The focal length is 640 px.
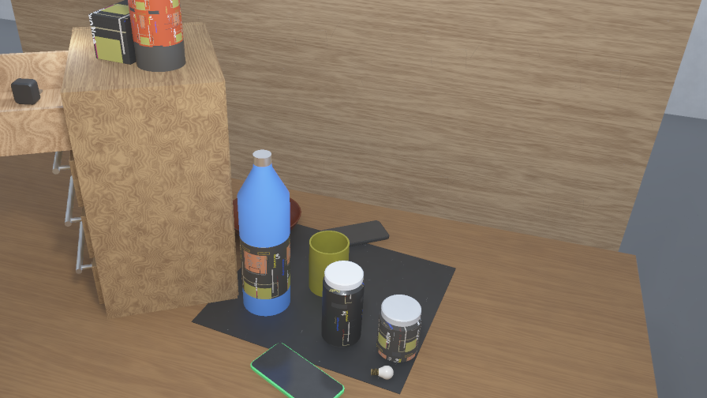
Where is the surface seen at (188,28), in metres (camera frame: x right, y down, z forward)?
(-0.305, -0.314, 1.185)

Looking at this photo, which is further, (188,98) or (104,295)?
(104,295)

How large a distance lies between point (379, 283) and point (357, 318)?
186 millimetres

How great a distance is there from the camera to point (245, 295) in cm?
117.1

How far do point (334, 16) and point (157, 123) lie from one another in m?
0.668

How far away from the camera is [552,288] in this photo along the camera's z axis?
1278 millimetres

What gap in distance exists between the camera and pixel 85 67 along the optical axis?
3.289ft

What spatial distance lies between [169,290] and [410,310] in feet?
1.430

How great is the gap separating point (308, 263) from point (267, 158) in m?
0.340

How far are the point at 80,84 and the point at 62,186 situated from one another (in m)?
0.649

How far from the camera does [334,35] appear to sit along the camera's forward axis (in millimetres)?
1538

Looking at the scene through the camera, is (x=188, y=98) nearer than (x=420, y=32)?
Yes

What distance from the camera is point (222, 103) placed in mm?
997

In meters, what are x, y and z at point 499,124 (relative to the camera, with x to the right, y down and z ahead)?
(0.349, -0.179, 1.538)

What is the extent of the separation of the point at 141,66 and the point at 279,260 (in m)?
0.390

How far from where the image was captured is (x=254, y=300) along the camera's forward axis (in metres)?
1.156

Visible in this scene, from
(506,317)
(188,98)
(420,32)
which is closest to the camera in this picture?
(188,98)

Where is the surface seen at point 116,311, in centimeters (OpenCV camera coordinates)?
(-42.2, 20.0, 114.3)

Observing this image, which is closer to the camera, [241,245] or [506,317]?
[241,245]

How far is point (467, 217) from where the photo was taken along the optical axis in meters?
1.693

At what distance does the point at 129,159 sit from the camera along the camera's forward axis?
3.277ft

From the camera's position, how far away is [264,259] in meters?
1.102

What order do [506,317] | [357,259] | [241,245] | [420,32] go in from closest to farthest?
[241,245], [506,317], [357,259], [420,32]
